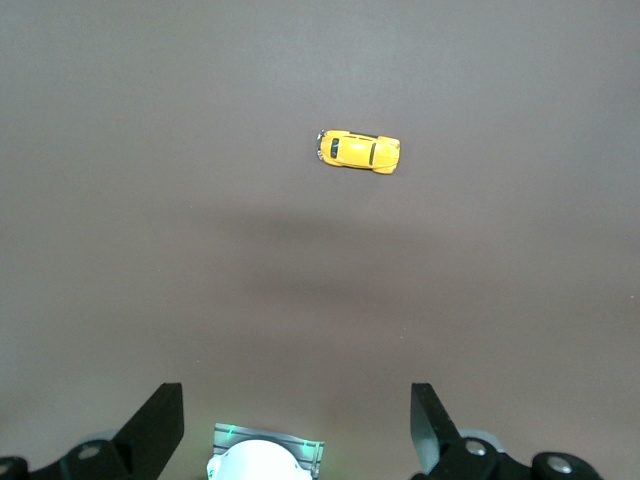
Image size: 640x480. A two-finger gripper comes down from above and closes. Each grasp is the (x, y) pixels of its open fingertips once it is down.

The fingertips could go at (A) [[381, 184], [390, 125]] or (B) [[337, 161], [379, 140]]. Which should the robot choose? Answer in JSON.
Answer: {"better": "A", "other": "too_narrow"}

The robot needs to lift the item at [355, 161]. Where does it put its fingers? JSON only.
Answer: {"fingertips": [[354, 173], [362, 127]]}

